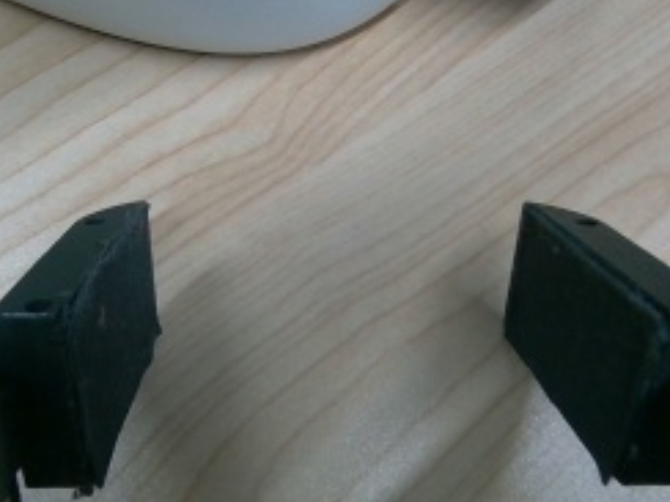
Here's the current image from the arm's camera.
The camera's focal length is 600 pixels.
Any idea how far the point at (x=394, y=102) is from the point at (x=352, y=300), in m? 0.047 m
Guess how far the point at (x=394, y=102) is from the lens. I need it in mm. 129 mm
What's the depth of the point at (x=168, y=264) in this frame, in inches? 4.3 in
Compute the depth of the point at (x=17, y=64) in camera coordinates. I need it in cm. 12.7 cm
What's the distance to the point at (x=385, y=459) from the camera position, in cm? 9.6 cm
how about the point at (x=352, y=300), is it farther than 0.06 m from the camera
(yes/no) Yes
